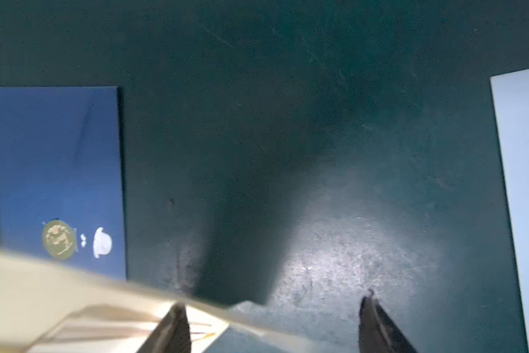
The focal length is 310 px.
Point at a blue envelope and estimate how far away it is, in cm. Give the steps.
Position in the image: (56, 126)
Opposite edges: (53, 87), (61, 260)
Apparent size = √((61 - 53)² + (260 - 87)²) = 173 px
Real size ≈ 12.9 cm
Depth = focal length × real size / apparent size = 310 × 12.9 / 173 = 23.1 cm
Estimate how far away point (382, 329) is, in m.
0.079
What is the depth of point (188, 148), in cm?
22.6
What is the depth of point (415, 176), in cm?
20.3
